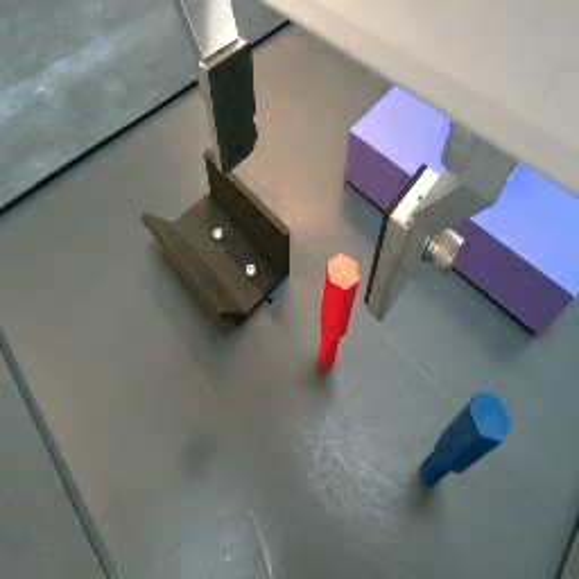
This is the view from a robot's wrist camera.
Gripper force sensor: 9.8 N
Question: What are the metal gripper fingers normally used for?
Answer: They are used for grasping and holding objects.

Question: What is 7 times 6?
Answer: 42

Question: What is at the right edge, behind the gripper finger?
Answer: It is a long purple block.

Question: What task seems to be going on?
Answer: The robot seems to be getting ready to pick up one of the pieces on the table.

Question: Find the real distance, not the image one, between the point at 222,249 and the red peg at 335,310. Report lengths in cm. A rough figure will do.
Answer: 16 cm

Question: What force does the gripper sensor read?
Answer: The gripper force sensor reads 9.8 N.

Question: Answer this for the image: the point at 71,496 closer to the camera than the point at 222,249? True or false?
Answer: true

